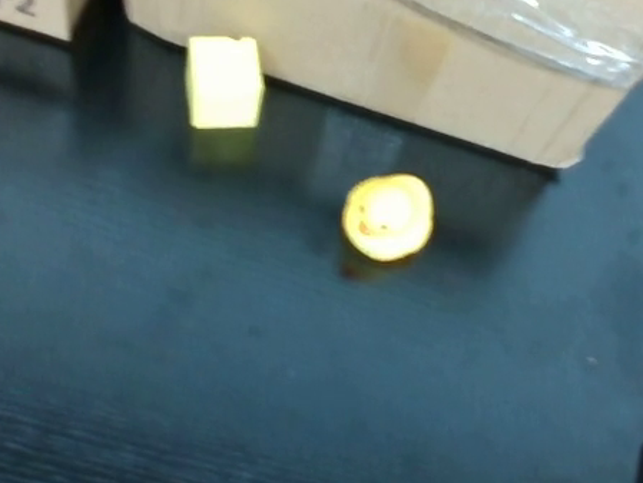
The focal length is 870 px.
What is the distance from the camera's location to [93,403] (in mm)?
410

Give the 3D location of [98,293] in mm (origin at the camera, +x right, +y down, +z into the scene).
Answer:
(-111, 26, 438)

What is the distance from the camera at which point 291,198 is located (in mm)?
490

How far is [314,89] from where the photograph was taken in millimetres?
531

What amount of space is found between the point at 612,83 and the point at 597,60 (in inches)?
0.73

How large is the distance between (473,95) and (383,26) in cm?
6.8

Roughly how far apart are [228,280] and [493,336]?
14.7cm

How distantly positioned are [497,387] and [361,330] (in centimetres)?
7.9

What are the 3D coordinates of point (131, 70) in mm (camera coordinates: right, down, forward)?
(-109, -98, 509)

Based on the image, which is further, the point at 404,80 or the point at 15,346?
the point at 404,80

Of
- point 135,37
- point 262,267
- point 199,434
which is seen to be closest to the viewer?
point 199,434

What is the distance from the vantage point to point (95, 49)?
1.675 ft

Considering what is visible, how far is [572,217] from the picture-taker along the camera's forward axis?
52.5 centimetres

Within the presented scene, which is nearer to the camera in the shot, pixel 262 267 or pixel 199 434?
pixel 199 434

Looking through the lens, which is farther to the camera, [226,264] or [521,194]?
[521,194]

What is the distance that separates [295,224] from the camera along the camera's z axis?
482mm

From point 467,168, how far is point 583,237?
0.266 ft

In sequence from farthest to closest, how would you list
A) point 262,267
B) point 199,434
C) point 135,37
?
1. point 135,37
2. point 262,267
3. point 199,434

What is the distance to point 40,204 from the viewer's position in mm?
455

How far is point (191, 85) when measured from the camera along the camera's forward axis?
0.50 m

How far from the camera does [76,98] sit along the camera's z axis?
49.1 centimetres

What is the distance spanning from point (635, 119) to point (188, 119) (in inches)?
11.59

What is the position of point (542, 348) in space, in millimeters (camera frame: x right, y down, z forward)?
(122, 59, 475)
